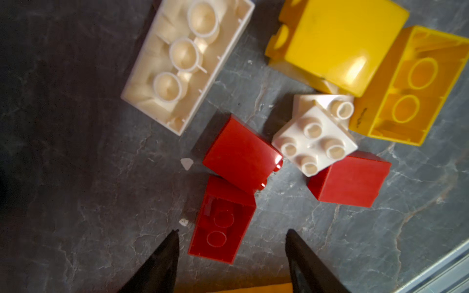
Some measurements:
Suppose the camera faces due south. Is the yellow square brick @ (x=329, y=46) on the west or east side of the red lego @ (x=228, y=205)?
west
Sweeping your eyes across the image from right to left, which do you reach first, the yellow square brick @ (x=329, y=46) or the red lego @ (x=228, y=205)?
the yellow square brick
